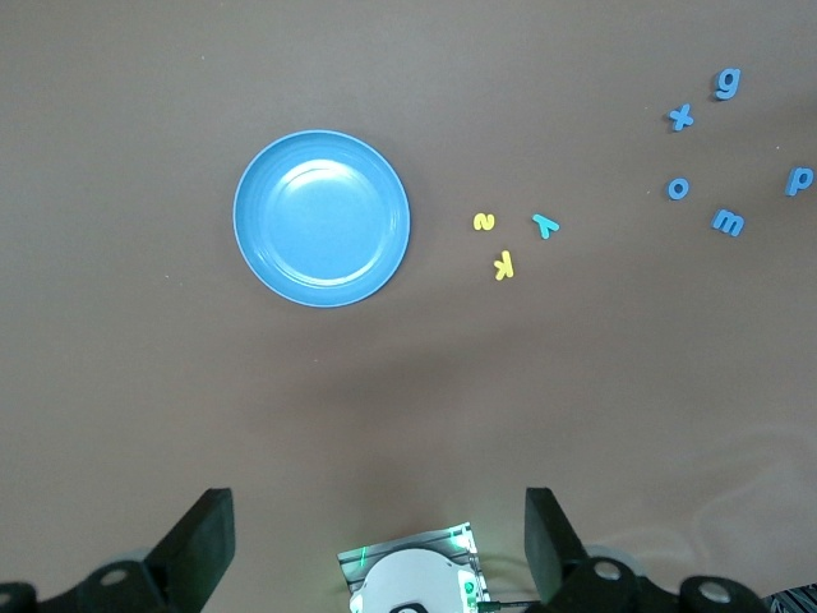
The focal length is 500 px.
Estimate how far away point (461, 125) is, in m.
0.565
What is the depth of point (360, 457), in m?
0.666
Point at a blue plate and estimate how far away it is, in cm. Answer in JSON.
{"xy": [322, 220], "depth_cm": 57.5}
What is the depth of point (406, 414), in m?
0.653
